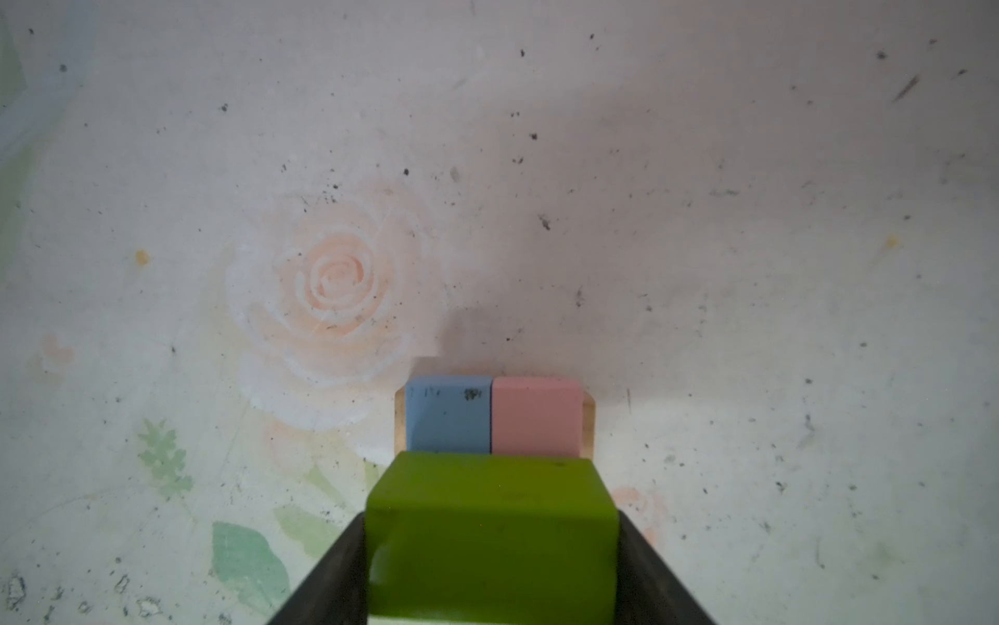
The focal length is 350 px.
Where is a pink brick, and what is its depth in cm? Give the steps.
Location: (536, 404)
Endpoints: (491, 416), (581, 417)
Size in the image = sqrt((581 - 491)^2 + (417 - 416)^2) = 90 px
True size ≈ 2.9 cm
Distance = focal length * true size / size in the image = 350 * 2.9 / 90 = 11.3 cm
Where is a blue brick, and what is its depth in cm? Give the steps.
Location: (449, 402)
Endpoints: (405, 413), (490, 414)
Size in the image = sqrt((490 - 405)^2 + (414 - 413)^2) = 85 px
True size ≈ 2.8 cm
Distance = focal length * true size / size in the image = 350 * 2.8 / 85 = 11.5 cm
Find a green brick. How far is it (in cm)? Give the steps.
Location: (490, 535)
Endpoints: (365, 533), (616, 544)
Size in the image = sqrt((616 - 365)^2 + (544 - 533)^2) = 251 px
True size ≈ 5.9 cm
Distance = focal length * true size / size in the image = 350 * 5.9 / 251 = 8.2 cm
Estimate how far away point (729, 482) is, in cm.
14.0
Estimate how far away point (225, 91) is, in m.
0.142
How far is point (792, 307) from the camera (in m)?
0.133
